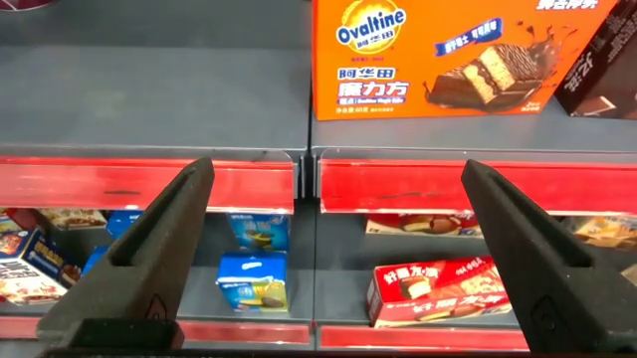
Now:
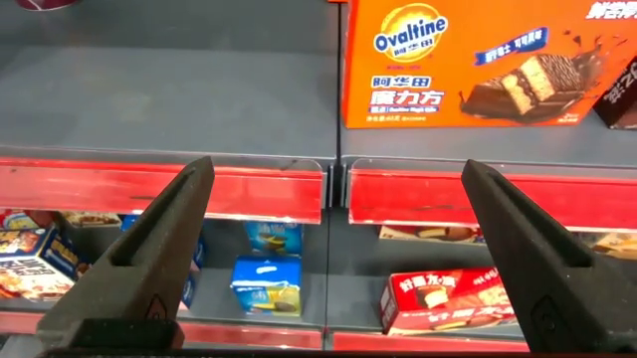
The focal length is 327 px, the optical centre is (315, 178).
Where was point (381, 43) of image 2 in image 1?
[344, 35]
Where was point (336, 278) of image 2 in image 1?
[324, 273]
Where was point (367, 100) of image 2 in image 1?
[335, 92]
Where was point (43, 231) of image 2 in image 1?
[26, 233]
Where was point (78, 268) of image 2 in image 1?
[63, 270]
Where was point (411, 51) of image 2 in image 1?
[373, 43]
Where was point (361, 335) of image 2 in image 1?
[349, 328]
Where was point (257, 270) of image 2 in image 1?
[242, 267]
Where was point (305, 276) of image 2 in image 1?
[291, 272]
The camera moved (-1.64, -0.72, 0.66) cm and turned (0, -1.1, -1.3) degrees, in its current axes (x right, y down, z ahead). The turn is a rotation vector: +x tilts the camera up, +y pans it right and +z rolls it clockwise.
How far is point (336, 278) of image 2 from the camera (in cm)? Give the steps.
Match in image 1: (324, 273)
Lens distortion: small
Without the rotation = (324, 273) rotated by (0, 1.1, 1.3) degrees = (328, 273)
Parallax in x = 328 - 336 = -8 px, too small to triangulate
Depth by eye ≈ 62.6 cm
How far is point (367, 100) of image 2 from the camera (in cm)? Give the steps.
Match in image 1: (335, 92)
Lens distortion: small
Without the rotation = (335, 92) rotated by (0, 1.1, 1.3) degrees = (343, 92)
Parallax in x = 343 - 367 = -24 px
Pixels from centre = 343 - 315 = 28 px
Depth = (focal length × move right - pixels from centre × move ahead) / parallax = (327 × (-1.64) - 28 × 0.66) / (-24) = (-536.28 - 18.48) / (-24) = -554.76 / (-24) = 23.1 cm
